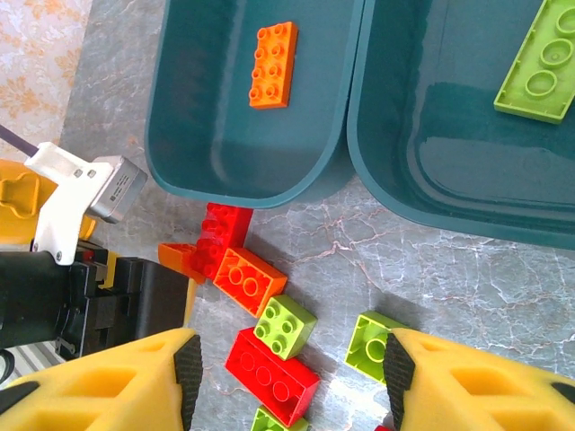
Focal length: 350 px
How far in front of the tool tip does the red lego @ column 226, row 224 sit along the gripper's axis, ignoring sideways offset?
17.5 centimeters.
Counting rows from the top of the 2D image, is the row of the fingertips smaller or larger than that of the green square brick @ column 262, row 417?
Smaller.
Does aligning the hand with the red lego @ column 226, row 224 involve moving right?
No.
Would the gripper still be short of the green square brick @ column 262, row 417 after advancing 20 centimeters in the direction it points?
No.
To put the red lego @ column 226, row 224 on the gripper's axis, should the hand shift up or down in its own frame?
Down.
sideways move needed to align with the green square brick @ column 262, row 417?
2.0 centimeters left.
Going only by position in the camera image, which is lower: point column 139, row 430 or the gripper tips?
Point column 139, row 430.
